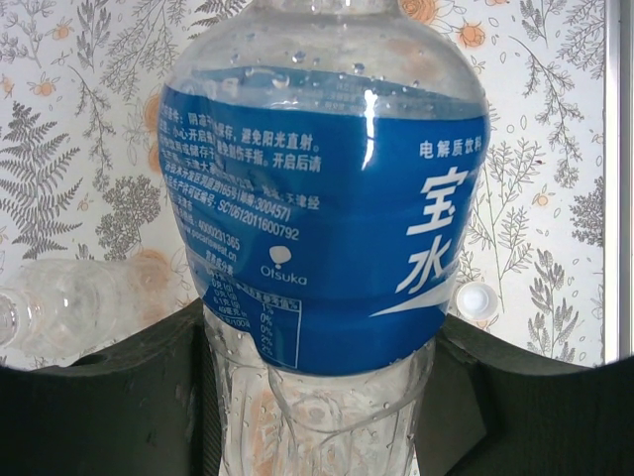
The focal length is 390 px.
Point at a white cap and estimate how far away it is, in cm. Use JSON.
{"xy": [476, 297], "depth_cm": 30.9}
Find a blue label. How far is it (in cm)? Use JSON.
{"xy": [322, 220], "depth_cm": 5.7}
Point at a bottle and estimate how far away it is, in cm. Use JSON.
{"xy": [62, 306], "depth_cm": 23.4}
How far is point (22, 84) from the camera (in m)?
0.383
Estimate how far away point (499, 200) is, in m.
0.310
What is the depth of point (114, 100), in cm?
36.6
